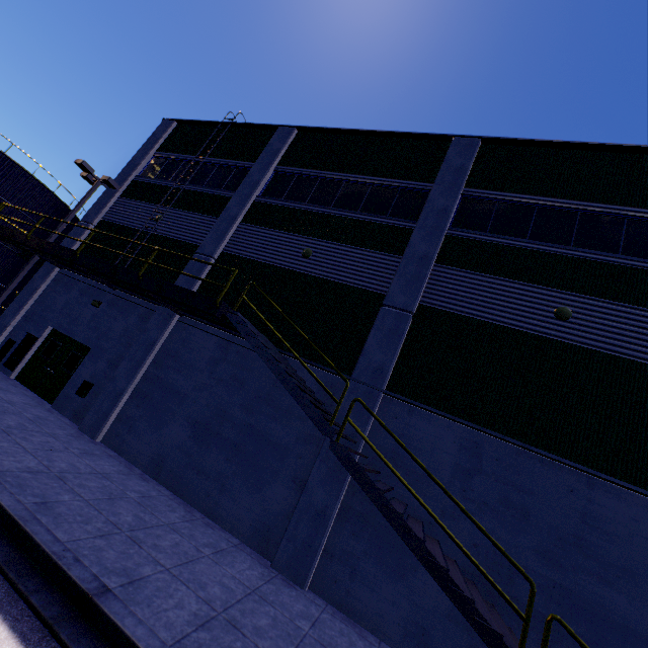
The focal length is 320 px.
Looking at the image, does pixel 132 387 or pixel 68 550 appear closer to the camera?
pixel 68 550

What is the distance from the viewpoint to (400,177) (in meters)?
12.2

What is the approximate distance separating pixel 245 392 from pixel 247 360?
103 centimetres

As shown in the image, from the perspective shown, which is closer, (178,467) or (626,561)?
(626,561)

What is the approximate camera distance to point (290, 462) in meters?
8.88

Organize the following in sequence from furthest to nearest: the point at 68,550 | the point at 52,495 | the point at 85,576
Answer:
the point at 52,495, the point at 68,550, the point at 85,576

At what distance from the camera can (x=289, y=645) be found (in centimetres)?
538

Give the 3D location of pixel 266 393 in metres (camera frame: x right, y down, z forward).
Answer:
(-1.75, 2.12, 9.91)

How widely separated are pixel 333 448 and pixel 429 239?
7435mm

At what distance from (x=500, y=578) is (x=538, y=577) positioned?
0.72 m

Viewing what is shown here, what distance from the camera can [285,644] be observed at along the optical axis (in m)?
5.36

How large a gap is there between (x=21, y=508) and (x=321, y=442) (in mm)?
6093

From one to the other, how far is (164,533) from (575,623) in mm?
8425

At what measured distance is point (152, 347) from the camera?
11539 millimetres

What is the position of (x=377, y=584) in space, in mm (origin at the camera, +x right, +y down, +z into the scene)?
(1193, 5850, 7270)

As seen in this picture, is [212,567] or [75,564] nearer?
[75,564]

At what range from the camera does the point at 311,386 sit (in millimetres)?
9641

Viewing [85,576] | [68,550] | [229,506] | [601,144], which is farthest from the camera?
[601,144]

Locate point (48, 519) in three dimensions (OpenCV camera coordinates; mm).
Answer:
(-4787, 3399, 5621)

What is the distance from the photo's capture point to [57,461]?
7.92 metres

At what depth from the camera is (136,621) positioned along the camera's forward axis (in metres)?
4.39

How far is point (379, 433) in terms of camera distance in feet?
28.2

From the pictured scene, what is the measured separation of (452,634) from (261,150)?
1771 cm
